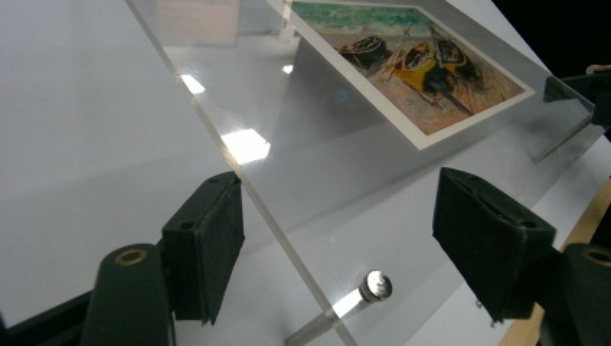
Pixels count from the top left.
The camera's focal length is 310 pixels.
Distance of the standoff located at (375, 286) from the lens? Depth: 8.2 centimetres.
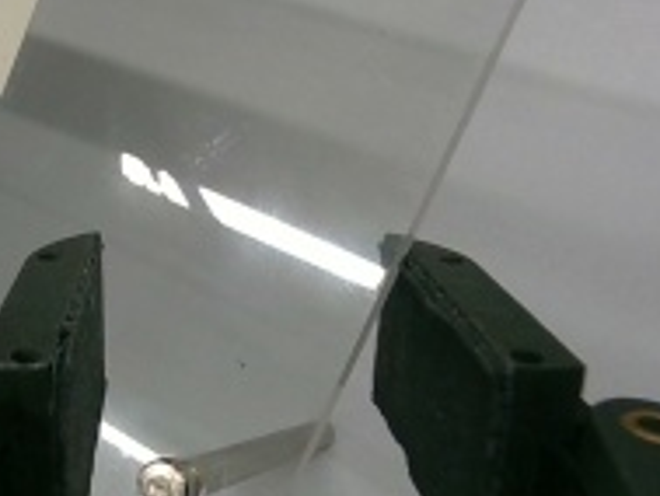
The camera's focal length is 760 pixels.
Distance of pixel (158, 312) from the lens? Depth: 18.2 centimetres.
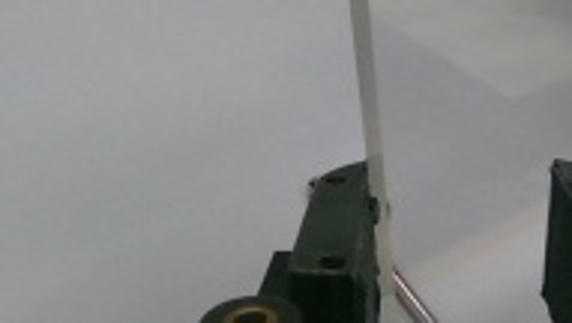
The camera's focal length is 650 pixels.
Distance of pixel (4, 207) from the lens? Depth: 17.6 centimetres.
